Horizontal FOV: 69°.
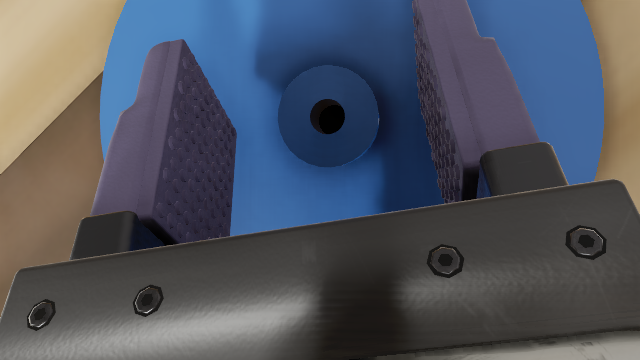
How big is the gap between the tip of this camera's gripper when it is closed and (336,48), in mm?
38

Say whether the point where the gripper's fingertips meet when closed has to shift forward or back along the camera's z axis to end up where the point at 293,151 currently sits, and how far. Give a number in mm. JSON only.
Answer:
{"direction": "forward", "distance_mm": 22}

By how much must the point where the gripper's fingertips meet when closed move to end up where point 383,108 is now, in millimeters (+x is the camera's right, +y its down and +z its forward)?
(24, 5, 33)

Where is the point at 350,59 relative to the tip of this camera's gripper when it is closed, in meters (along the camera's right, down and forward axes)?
(0.013, -0.012, 0.033)

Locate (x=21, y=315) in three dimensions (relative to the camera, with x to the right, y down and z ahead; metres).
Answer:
(-0.046, 0.021, 0.072)

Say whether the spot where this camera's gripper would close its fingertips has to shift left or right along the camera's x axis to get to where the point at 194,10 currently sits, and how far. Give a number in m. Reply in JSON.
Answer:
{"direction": "left", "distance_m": 0.043}

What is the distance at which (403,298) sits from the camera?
0.061m

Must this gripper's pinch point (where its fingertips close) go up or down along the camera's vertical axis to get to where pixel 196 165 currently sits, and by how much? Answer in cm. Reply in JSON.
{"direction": "down", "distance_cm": 2.6}

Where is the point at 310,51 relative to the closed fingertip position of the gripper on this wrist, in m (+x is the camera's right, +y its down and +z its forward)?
(-0.001, -0.015, 0.035)

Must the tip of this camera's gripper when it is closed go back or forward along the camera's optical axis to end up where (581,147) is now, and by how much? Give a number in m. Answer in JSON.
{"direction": "forward", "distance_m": 0.025}

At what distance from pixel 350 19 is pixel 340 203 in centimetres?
6.3

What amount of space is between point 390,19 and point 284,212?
76 millimetres

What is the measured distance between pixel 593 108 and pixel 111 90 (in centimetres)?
16.8

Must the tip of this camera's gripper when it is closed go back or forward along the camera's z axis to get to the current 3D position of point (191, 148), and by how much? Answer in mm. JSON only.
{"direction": "back", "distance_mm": 19}

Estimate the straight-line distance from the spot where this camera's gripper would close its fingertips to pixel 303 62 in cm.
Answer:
3.8

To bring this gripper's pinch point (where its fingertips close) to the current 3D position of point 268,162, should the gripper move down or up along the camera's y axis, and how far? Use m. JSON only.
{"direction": "down", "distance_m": 0.024}

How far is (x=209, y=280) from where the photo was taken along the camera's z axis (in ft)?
0.226

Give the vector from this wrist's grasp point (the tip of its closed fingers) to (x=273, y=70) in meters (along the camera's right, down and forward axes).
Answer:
(-0.014, -0.009, 0.037)

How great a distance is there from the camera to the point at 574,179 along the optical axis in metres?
0.153

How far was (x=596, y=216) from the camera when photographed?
0.062 metres
